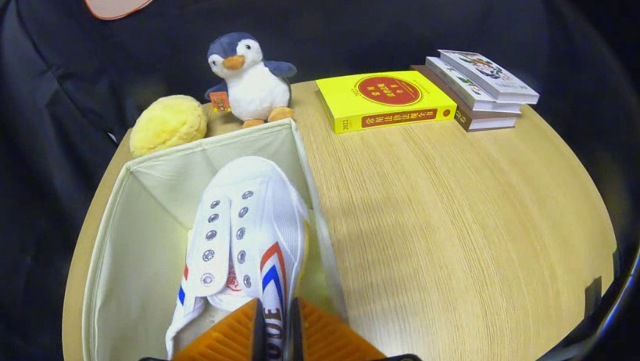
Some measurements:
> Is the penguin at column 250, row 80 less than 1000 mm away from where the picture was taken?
Yes.
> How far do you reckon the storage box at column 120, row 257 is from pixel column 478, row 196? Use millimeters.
486 mm.
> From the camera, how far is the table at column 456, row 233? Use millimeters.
317 mm.
